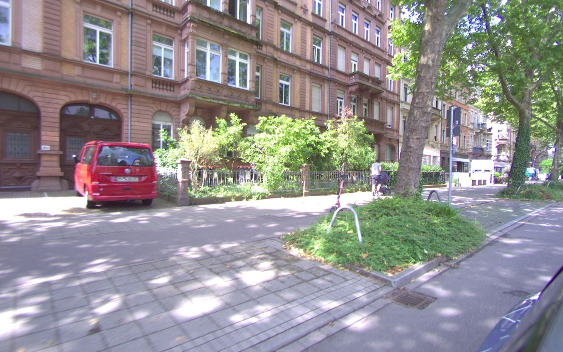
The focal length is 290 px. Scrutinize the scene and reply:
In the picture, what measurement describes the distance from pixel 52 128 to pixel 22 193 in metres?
3.05

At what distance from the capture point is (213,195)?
1045 cm

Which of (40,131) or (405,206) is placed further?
(40,131)

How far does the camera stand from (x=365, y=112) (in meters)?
27.5

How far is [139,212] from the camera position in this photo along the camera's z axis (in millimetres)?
8124

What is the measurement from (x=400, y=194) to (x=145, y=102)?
1256 cm

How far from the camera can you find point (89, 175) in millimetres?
8169

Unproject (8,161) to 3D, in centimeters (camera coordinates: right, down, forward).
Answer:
(-1095, -42, 1182)

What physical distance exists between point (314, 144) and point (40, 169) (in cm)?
1211

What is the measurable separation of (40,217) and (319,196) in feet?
31.6

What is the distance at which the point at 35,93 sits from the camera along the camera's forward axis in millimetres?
11868

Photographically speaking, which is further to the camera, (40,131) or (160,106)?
(160,106)

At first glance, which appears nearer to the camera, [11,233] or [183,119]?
[11,233]

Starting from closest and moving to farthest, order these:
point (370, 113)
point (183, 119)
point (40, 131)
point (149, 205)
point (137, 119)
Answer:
point (149, 205), point (40, 131), point (137, 119), point (183, 119), point (370, 113)

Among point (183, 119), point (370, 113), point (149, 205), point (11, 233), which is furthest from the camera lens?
point (370, 113)

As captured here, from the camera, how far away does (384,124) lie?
26.9 m

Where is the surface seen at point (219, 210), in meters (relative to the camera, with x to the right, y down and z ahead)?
(-1.78, 1.10, 8.82)

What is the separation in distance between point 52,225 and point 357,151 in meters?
15.0

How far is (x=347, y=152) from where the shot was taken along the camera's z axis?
17.3 metres

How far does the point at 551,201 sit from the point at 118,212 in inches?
799

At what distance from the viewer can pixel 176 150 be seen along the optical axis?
11302mm

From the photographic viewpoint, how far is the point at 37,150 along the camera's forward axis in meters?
11.9

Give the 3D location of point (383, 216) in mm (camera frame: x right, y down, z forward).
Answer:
(2191, 877, 6004)
